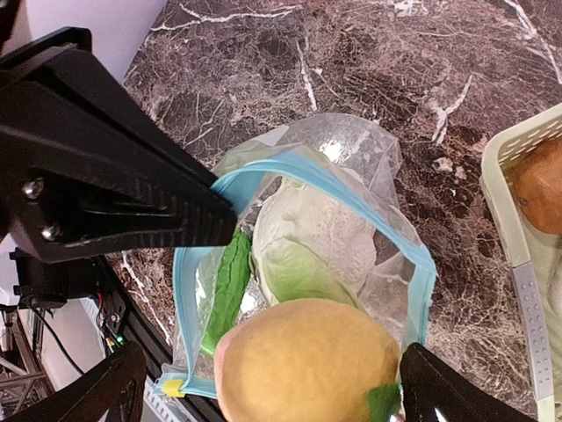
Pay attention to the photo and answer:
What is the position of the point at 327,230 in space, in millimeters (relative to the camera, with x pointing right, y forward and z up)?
(29, 157, -10)

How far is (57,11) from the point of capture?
31.5cm

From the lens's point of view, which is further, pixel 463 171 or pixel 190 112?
pixel 190 112

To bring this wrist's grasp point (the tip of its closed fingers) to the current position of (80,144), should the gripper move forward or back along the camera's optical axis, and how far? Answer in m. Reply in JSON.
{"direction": "back", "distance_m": 0.029}

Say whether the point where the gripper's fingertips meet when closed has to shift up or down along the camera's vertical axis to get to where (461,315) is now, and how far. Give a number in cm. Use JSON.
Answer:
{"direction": "down", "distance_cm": 2.7}

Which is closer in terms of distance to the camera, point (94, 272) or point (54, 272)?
point (54, 272)

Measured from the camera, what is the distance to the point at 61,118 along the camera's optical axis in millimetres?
63

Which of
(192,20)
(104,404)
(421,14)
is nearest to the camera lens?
(104,404)

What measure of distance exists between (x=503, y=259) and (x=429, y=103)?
0.448 feet

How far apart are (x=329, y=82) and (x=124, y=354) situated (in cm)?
26.2

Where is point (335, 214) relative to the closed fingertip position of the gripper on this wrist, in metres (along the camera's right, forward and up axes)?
(0.033, 0.064, 0.050)

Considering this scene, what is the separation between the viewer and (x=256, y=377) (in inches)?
3.42

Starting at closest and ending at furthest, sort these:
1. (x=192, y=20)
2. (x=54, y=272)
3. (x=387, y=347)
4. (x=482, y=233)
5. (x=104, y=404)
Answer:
(x=104, y=404) < (x=387, y=347) < (x=482, y=233) < (x=54, y=272) < (x=192, y=20)

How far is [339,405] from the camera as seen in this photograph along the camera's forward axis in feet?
0.26

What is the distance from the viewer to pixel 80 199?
0.09 metres

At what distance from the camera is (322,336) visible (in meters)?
0.09

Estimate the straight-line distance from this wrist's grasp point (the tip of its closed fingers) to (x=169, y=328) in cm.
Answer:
29.1

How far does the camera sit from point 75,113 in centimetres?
6.6

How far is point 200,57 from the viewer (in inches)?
13.62

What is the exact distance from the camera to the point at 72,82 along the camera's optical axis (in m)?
0.07

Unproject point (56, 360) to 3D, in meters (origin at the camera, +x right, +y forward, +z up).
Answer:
(-0.530, 0.543, -0.363)

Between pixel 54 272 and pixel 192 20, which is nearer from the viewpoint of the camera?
pixel 54 272

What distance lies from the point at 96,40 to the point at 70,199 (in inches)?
18.27

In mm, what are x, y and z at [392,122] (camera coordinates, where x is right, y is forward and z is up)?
(98, 228, 73)

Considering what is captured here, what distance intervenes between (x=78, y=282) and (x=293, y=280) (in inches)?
14.86

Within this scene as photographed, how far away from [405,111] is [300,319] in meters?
0.20

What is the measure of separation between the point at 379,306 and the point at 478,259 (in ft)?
0.28
